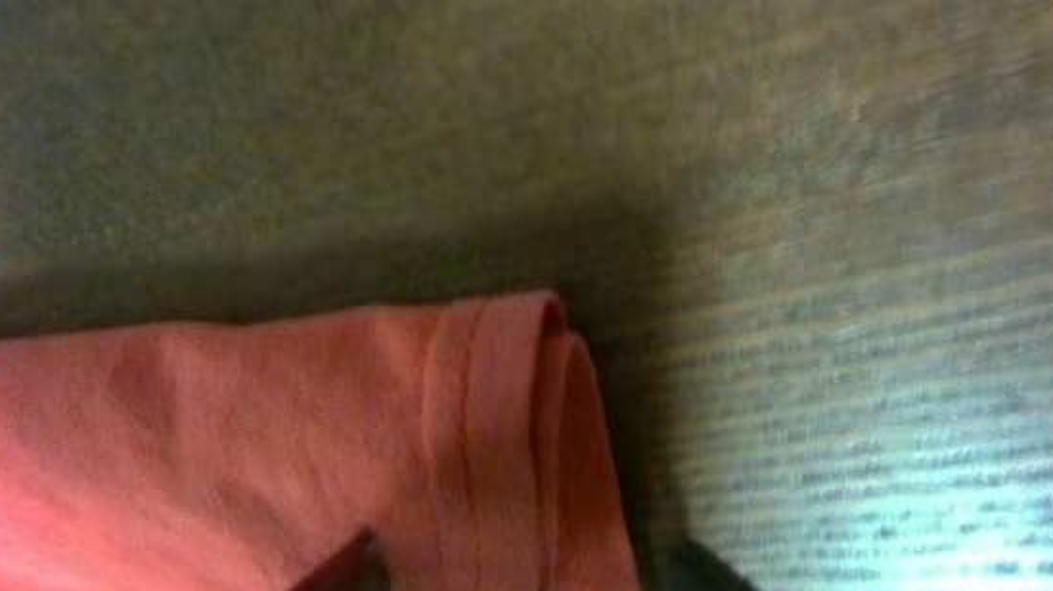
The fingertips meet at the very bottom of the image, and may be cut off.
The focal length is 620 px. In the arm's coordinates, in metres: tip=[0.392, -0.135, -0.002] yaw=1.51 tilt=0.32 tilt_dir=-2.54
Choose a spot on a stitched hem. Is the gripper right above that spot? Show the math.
Stitched hem: pixel (512, 421)
Spot straight below the gripper: (521, 570)
Offset right in the image ~ -0.001 m
Offset up in the image ~ 0.025 m
Image right, in the arm's axes = (cos(yaw), sin(yaw)) = (cos(1.51), sin(1.51)) = (0.061, 0.998)
Image up, in the arm's axes = (-sin(yaw), cos(yaw)) = (-0.998, 0.061)
Move = offset right * image right + offset up * image up = -0.001 * (0.061, 0.998) + 0.025 * (-0.998, 0.061) = (-0.025, 0.001) m
New position = tip + move = (0.392, -0.135) + (-0.025, 0.001) = (0.367, -0.134) m
Distance to move = sqrt((-0.025)**2 + 0.001**2) = 0.025 m
Lined up (within 0.02 m)? 0.025 >= 0.02, so no
